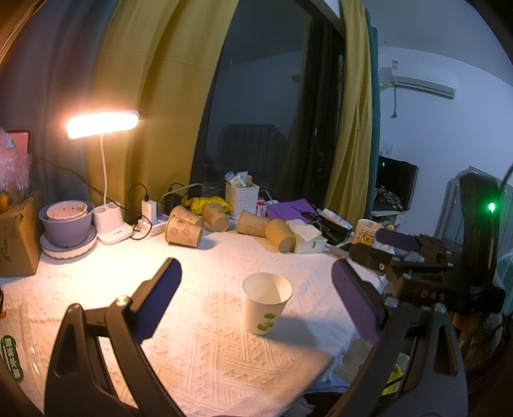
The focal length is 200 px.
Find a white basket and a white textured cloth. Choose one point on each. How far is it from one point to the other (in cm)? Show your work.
White basket: pixel (241, 199), depth ≈ 68.0 cm
White textured cloth: pixel (214, 368), depth ≈ 18.5 cm
Offset across the image ≈ 23.5 cm
Depth offset = 68.0 − 18.5 = 49.5 cm
Total distance = √(offset across the image² + depth offset²) = √(23.5² + 49.5²) = 54.8 cm
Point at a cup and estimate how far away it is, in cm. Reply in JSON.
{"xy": [266, 293], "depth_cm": 28.4}
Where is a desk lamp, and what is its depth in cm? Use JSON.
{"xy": [113, 230], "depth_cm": 43.0}
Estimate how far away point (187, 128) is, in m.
0.536
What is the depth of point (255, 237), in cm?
57.8
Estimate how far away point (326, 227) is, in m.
0.654
